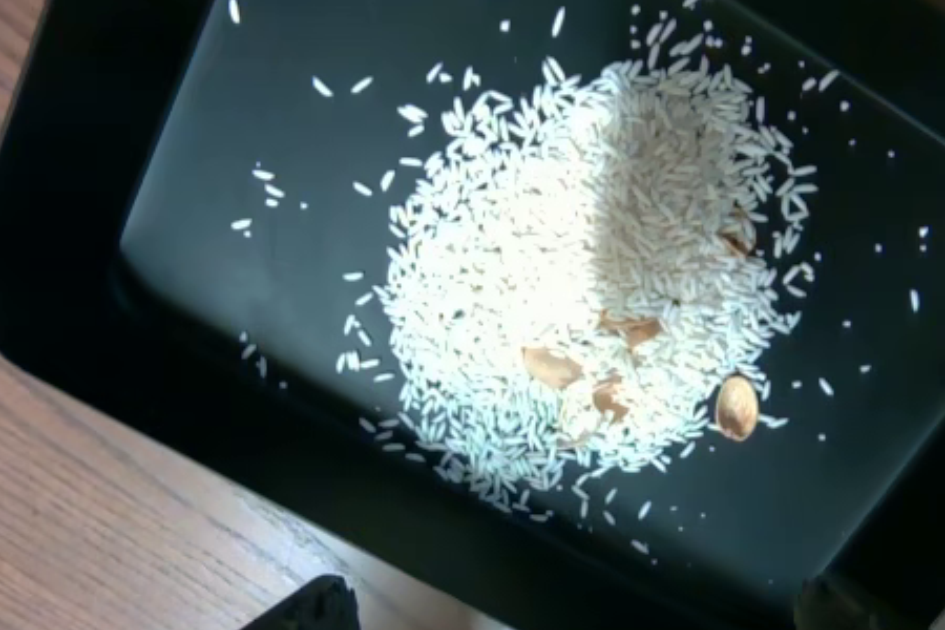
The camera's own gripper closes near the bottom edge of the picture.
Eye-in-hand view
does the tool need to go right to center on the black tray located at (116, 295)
No.

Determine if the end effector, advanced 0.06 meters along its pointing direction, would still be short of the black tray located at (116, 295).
Yes.

